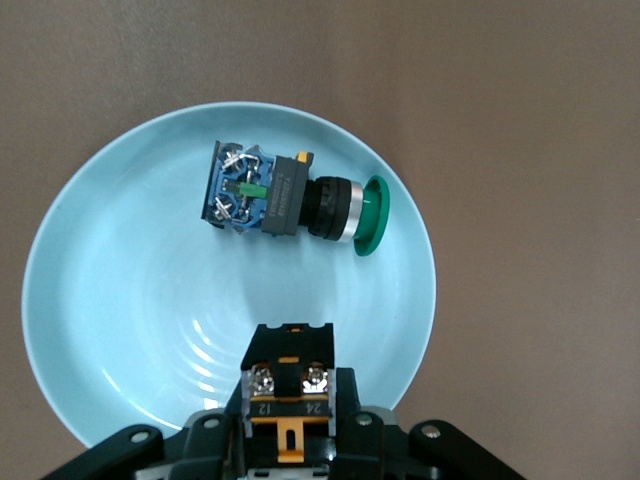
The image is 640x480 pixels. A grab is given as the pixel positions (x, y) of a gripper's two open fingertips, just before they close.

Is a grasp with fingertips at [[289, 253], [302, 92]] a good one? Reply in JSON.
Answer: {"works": true}

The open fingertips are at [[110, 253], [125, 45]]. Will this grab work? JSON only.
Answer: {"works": false, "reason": "slips"}

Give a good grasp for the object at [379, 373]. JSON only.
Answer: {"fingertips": [[255, 265], [276, 73]]}

